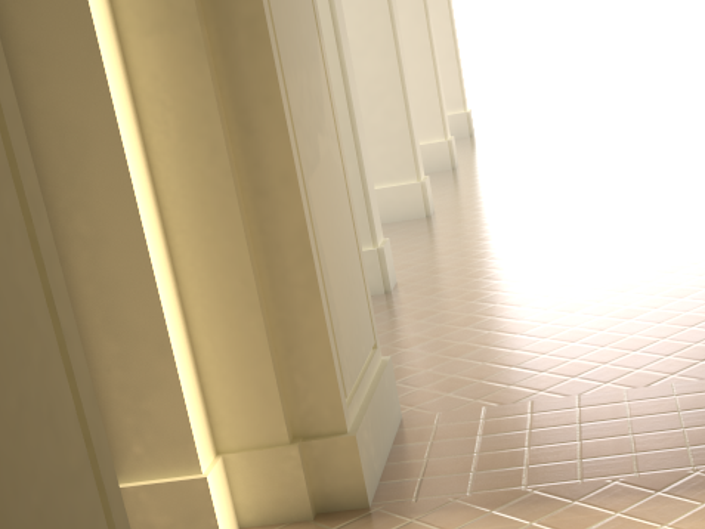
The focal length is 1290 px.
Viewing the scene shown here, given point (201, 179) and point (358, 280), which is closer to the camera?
point (201, 179)

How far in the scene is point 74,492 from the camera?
3.43m

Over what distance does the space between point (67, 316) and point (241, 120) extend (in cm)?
316

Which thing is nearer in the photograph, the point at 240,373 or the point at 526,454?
the point at 240,373

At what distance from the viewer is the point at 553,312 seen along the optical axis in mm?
10292

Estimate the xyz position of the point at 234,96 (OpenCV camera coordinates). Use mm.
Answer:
(-574, -806, 6606)

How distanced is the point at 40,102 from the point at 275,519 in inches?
95.3

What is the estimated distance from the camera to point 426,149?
766 inches

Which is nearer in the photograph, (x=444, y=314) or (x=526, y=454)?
(x=526, y=454)

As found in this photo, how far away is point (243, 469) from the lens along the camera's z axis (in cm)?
689

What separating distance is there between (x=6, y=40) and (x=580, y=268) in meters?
6.55

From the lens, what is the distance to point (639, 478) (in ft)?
21.8

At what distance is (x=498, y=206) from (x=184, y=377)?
9470mm

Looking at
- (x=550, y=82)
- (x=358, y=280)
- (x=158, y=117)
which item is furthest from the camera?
(x=550, y=82)

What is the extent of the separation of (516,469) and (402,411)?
1523 mm

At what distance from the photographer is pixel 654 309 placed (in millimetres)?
9838

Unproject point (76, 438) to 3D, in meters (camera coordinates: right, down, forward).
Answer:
(-0.74, 0.47, 3.50)

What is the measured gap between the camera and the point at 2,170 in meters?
3.36

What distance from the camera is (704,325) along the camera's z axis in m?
9.16

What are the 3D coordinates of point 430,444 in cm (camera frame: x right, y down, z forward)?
(47, 108, 775)

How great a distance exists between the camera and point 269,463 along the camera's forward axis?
22.5 feet

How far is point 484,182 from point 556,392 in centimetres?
957

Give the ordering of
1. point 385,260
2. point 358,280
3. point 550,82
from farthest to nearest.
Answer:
1. point 550,82
2. point 385,260
3. point 358,280
